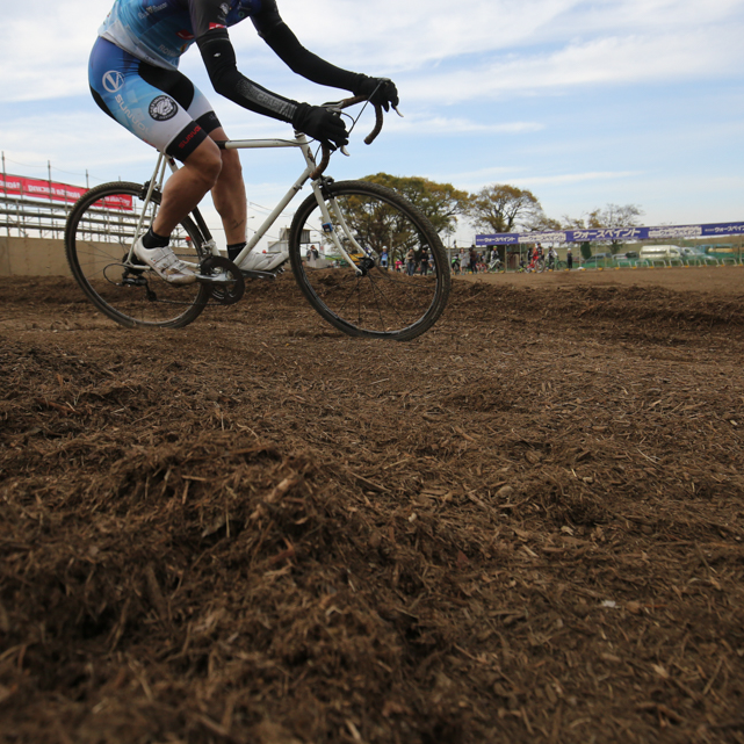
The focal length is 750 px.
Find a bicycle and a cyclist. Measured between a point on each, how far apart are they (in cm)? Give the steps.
Bicycle: at (225, 279), depth ≈ 334.3 cm
Cyclist: at (207, 22), depth ≈ 292.2 cm
Difference in the image plane ≈ 98.1 cm
Depth difference = 334.3 - 292.2 = 42.1 cm
Distance = √(difference in the image plane² + depth difference²) = √(98.1² + 42.1²) = 106.8 cm
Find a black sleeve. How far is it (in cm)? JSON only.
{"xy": [223, 49], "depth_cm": 298.2}
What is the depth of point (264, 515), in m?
1.412
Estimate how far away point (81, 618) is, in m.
1.241
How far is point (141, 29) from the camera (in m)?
3.031
